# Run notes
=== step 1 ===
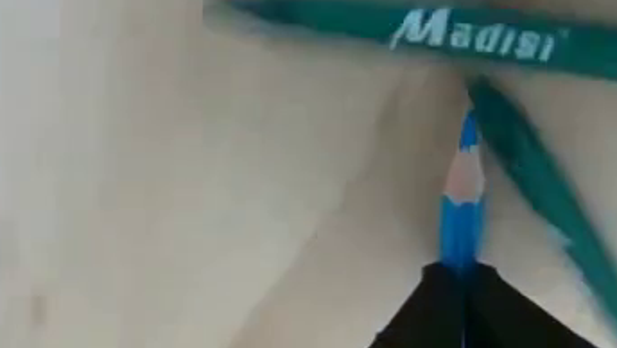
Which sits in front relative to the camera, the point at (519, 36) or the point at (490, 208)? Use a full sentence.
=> Depth-wise, of the point at (519, 36) and the point at (490, 208), the nearer is the point at (519, 36).
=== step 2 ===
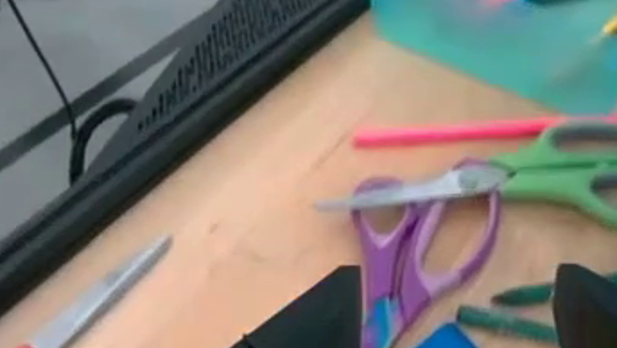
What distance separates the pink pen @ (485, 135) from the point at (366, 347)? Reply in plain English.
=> Straight-line distance, the pink pen @ (485, 135) to the point at (366, 347): 5.8 inches.
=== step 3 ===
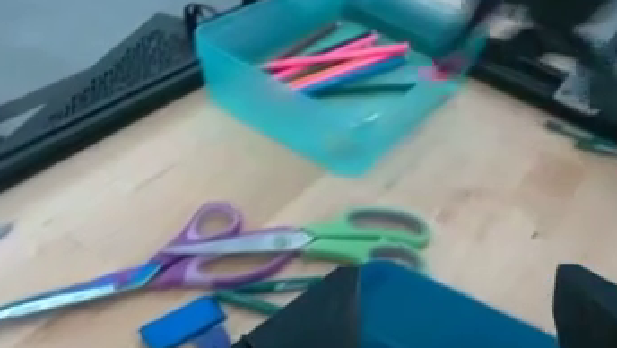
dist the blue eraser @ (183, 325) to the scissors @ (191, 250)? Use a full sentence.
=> The distance separating the blue eraser @ (183, 325) and the scissors @ (191, 250) is roughly 2.5 inches.
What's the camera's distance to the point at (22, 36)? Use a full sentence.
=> In camera coordinates, the point at (22, 36) has a depth of 85.9 inches.
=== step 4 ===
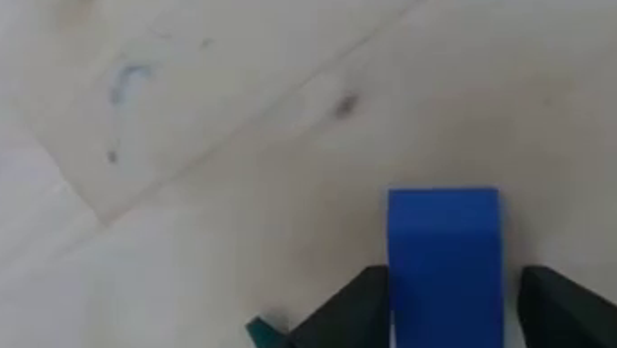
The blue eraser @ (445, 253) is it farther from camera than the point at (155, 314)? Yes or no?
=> No
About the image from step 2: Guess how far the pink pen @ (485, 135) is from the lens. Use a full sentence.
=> The pink pen @ (485, 135) has a depth from the camera of 12.8 inches.
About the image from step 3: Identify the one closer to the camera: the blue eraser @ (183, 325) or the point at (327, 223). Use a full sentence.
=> Comparing the blue eraser @ (183, 325) and the point at (327, 223), the smaller distance from the camera belongs to the blue eraser @ (183, 325).
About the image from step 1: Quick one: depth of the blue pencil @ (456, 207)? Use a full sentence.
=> From the look of it, the blue pencil @ (456, 207) is 3.8 inches from the camera.
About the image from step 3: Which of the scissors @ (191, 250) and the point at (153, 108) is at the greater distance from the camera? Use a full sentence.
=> Of the scissors @ (191, 250) and the point at (153, 108), the one farther from the camera is the point at (153, 108).
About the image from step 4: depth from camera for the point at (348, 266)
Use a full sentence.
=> In camera coordinates, the point at (348, 266) has a depth of 3.9 inches.
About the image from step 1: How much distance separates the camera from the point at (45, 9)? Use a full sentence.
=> The point at (45, 9) sits 3.6 inches from the camera.
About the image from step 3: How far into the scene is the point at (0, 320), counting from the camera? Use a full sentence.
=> The distance from the camera to the point at (0, 320) comes out to 14.7 inches.
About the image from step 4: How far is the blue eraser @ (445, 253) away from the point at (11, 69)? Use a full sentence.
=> The blue eraser @ (445, 253) and the point at (11, 69) are 3.1 inches apart.
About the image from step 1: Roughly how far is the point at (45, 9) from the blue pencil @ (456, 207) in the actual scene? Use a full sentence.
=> The Euclidean distance from the point at (45, 9) to the blue pencil @ (456, 207) measures 2.7 inches.
